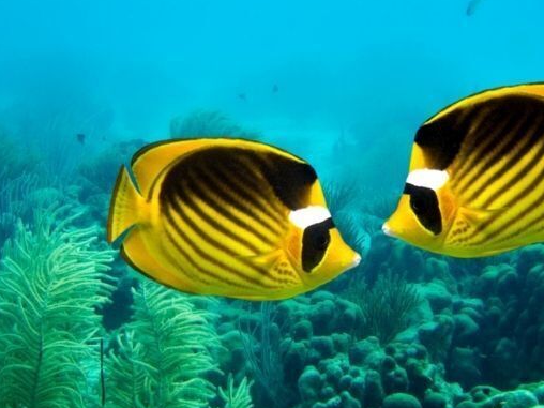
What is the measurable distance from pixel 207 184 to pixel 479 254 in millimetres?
499

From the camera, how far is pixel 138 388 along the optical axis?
11.7ft

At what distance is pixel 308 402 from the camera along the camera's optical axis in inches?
202

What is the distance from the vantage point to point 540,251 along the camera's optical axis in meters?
6.99

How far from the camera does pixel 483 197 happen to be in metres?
0.95

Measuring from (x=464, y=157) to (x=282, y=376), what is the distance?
5.15 meters

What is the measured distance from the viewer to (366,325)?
667 cm

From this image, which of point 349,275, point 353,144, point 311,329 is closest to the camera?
point 311,329

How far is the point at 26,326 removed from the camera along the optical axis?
314 centimetres

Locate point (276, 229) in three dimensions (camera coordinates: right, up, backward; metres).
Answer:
(0.01, -0.04, -1.02)

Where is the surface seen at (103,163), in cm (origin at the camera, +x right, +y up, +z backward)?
(-372, 90, -1297)

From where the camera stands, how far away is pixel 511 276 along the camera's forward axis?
23.3ft

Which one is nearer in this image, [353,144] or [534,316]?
[534,316]

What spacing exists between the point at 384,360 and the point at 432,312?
246cm

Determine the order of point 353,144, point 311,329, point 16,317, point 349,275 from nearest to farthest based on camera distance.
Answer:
point 16,317
point 311,329
point 349,275
point 353,144

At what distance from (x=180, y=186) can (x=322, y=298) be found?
599 cm

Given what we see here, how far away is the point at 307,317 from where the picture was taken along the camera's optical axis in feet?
21.1

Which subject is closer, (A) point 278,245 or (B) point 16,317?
(A) point 278,245

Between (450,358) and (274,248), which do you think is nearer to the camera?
(274,248)

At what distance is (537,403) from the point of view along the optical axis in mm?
4194

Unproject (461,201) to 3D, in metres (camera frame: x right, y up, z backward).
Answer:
(0.31, 0.00, -0.94)

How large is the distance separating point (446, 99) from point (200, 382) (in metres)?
32.9

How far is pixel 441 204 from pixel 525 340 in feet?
19.6
